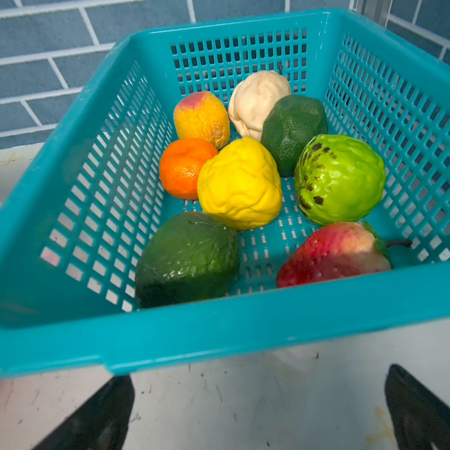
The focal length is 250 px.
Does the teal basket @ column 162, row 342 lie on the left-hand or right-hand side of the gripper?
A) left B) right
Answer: A
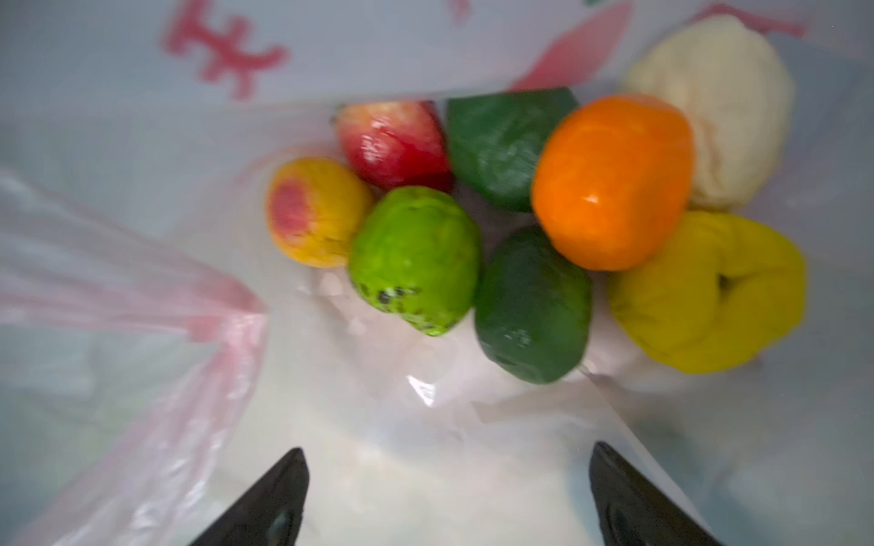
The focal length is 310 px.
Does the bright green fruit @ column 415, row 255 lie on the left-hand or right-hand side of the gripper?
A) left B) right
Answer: A
